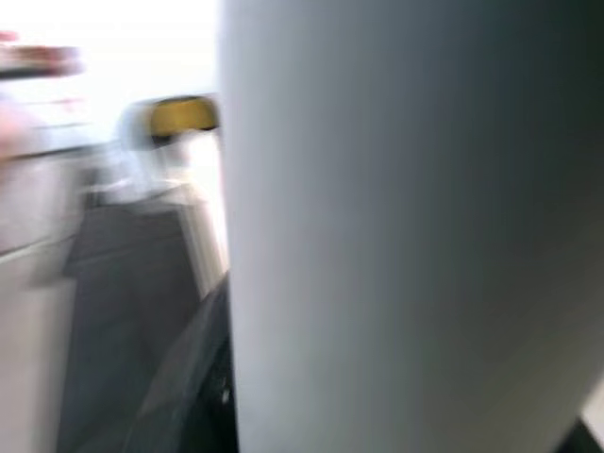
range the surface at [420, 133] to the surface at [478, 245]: 0.015 m.
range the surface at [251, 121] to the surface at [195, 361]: 0.042 m.
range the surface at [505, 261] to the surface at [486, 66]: 0.023 m.
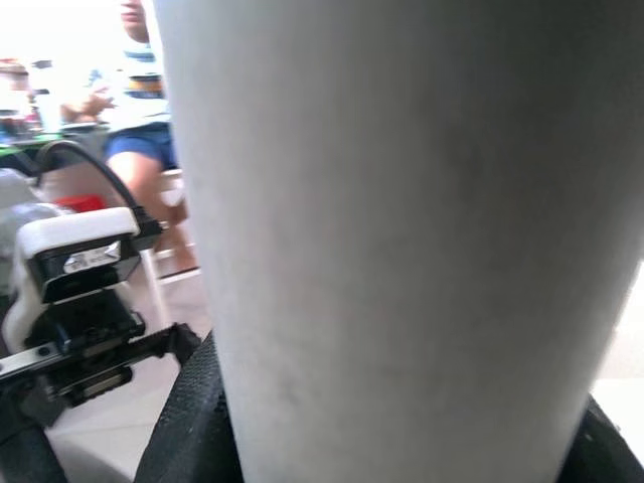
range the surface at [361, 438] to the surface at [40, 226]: 0.181 m.
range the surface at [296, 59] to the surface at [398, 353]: 0.037 m.
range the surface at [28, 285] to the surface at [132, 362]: 0.063 m.
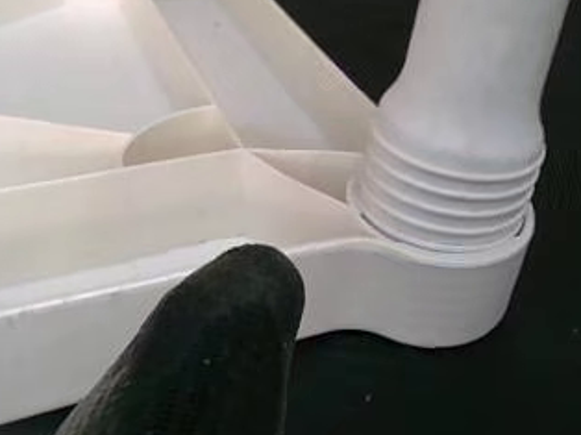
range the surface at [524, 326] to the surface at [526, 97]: 0.084 m.
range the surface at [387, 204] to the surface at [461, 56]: 0.053 m.
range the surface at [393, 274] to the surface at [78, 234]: 0.103 m.
